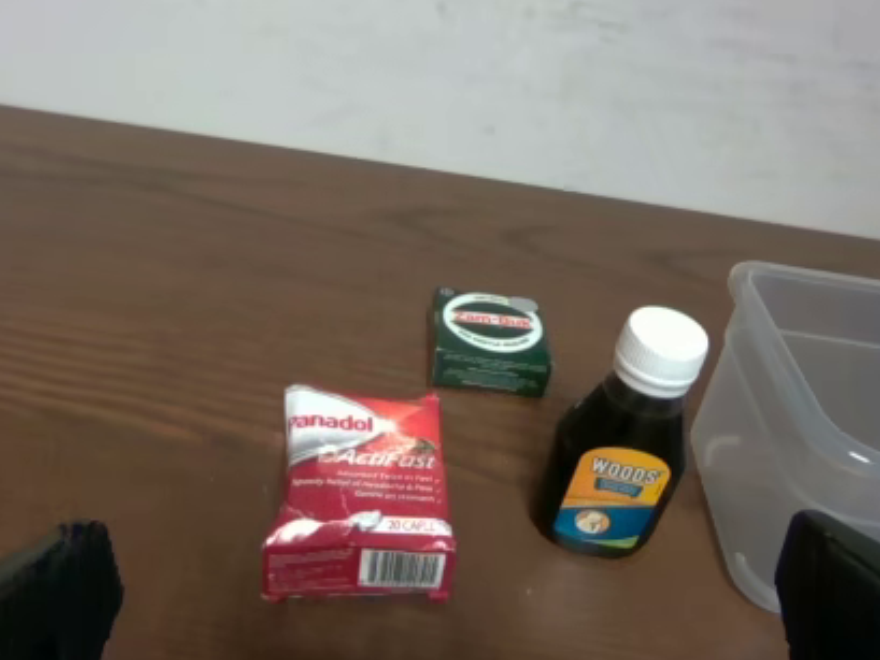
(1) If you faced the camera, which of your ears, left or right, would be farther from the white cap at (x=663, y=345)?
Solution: Right.
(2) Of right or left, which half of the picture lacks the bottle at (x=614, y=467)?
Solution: Left.
